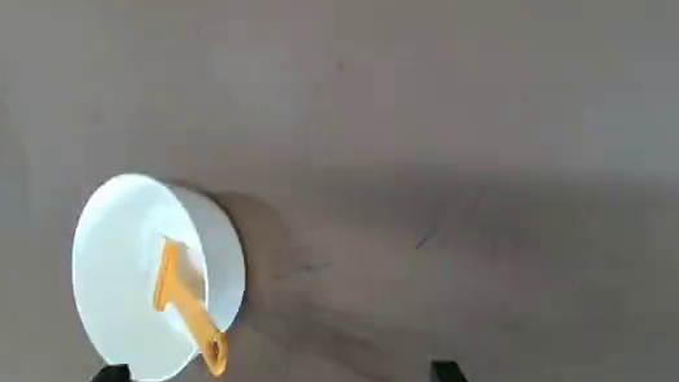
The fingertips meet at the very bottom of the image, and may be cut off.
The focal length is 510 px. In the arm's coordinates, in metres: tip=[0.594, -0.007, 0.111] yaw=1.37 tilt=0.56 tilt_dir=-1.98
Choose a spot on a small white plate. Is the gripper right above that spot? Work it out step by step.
Small white plate: at (150, 275)
Going straight down, the gripper lands at: (412, 297)
Gap right in the image ≈ -0.176 m
Gap up in the image ≈ -0.002 m
Image right, in the arm's axes = (cos(yaw), sin(yaw)) = (cos(1.37), sin(1.37)) = (0.199, 0.980)
Image up, in the arm's axes = (-sin(yaw), cos(yaw)) = (-0.980, 0.199)
Move = gap right × image right + gap up × image up = -0.176 × (0.199, 0.980) + (-0.002) × (-0.980, 0.199) = (-0.033, -0.173) m
Target = tip + move = (0.594, -0.007) + (-0.033, -0.173) = (0.561, -0.180) m
Length of the move = √((-0.033)² + (-0.173)²) = 0.176 m
Lined up (within 0.02 m)? 0.176 ≥ 0.02, so no
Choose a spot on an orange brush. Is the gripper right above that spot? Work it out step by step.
Orange brush: at (188, 309)
Going straight down, the gripper lands at: (412, 297)
Gap right in the image ≈ -0.113 m
Gap up in the image ≈ -0.011 m
Image right, in the arm's axes = (cos(yaw), sin(yaw)) = (cos(1.37), sin(1.37)) = (0.199, 0.980)
Image up, in the arm's axes = (-sin(yaw), cos(yaw)) = (-0.980, 0.199)
Move = gap right × image right + gap up × image up = -0.113 × (0.199, 0.980) + (-0.011) × (-0.980, 0.199) = (-0.012, -0.113) m
Target = tip + move = (0.594, -0.007) + (-0.012, -0.113) = (0.582, -0.120) m
Length of the move = √((-0.012)² + (-0.113)²) = 0.114 m
Lined up (within 0.02 m)? 0.114 ≥ 0.02, so no
